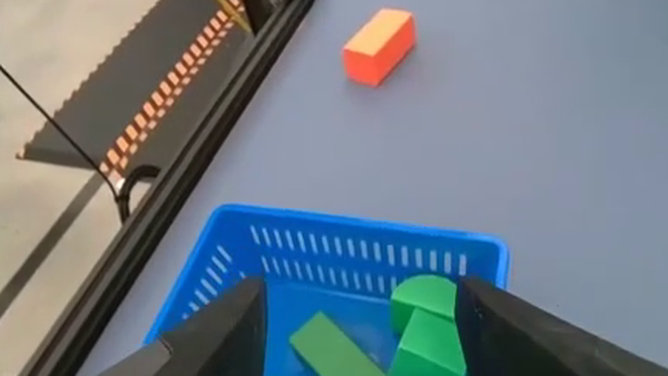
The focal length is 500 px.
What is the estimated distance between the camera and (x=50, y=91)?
2.244 metres

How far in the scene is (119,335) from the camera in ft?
0.980

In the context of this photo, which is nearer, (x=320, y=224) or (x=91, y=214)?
(x=320, y=224)

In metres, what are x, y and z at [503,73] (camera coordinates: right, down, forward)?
(0.128, -0.086, 0.388)

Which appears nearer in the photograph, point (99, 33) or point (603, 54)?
point (603, 54)

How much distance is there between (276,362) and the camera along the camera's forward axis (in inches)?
10.42

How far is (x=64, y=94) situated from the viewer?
219.9 centimetres

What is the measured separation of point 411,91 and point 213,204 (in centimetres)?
17.4

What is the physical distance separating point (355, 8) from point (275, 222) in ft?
0.973

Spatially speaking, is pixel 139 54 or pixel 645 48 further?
pixel 139 54

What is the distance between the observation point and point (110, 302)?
1.004 ft

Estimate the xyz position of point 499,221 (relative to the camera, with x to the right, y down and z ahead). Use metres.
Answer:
(0.098, 0.020, 0.301)

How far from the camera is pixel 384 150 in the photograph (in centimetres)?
35.9

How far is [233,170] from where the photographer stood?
0.377 meters

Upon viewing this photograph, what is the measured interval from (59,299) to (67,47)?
1.566m

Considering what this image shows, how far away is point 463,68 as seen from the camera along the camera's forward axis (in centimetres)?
40.1

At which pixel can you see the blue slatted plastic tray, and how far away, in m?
(278, 251), 0.283 m

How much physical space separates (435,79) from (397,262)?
195 millimetres
